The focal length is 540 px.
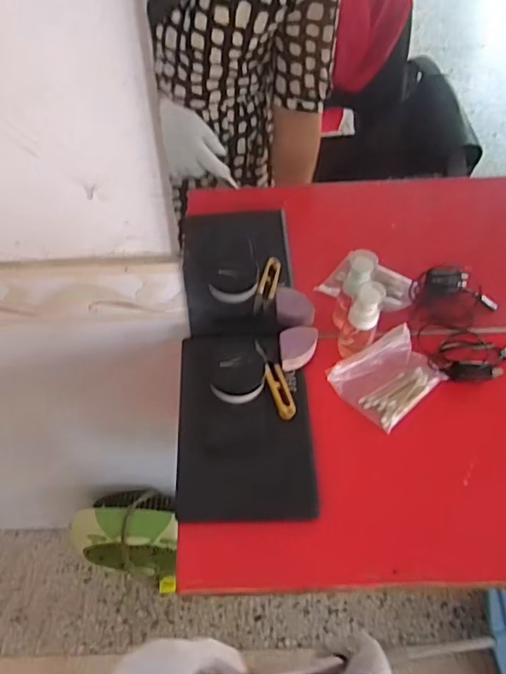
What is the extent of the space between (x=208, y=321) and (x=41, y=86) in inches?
12.99

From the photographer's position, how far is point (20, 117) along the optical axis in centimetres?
44.2

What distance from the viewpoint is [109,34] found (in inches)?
15.51

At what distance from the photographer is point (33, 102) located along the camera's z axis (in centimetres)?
43.4

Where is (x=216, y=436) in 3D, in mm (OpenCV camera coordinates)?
(-43, 111, 599)

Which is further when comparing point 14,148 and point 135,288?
point 135,288

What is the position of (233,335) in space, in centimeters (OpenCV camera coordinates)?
(-2.7, -0.2, 67.5)

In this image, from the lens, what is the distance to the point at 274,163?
1.006 metres

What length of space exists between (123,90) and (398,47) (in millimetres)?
1188

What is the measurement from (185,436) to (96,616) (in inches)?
34.79

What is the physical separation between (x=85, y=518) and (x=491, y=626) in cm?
89.6

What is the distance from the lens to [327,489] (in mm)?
584

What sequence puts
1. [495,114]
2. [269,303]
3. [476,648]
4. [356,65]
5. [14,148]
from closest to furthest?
[14,148] < [269,303] < [476,648] < [356,65] < [495,114]

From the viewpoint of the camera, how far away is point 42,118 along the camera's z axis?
446mm

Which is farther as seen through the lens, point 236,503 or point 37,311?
point 37,311

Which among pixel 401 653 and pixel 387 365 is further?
pixel 401 653

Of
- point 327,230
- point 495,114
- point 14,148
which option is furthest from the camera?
point 495,114

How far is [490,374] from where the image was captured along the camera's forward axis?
0.629 metres

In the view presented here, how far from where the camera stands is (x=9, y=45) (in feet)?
1.295

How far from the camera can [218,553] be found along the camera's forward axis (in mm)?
556

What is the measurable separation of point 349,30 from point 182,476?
1.192 m

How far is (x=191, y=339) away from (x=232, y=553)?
25.9cm

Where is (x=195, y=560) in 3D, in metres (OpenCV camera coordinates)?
(-0.061, 0.228, 0.550)
